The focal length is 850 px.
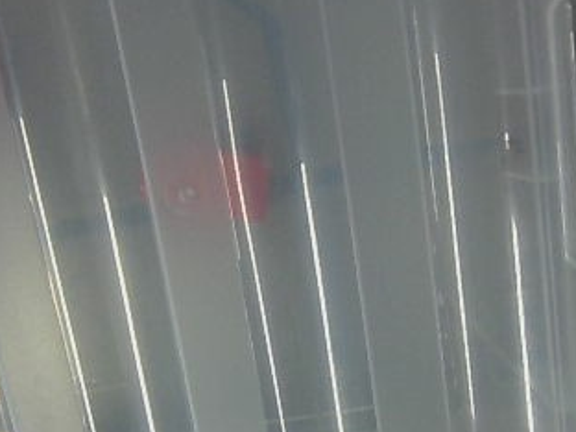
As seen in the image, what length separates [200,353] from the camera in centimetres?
34.1

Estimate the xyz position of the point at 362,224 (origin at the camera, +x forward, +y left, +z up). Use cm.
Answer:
(33.0, -2.9, -0.3)

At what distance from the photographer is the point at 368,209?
1.079 feet

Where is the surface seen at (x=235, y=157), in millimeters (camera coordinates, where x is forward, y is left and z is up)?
(329, 20, 22)

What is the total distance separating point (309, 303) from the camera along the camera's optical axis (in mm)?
336

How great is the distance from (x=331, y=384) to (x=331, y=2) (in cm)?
14.7

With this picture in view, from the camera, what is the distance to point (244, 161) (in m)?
0.329

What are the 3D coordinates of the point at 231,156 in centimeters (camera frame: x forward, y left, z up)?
(32.9, 2.1, 2.3)

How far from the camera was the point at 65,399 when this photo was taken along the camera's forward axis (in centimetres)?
34.5

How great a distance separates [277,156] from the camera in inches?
12.93

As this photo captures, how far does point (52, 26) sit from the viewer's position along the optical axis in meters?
0.325

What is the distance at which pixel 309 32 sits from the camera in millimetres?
321

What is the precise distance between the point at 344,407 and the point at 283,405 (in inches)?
0.98

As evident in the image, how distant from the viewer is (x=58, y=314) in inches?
13.38
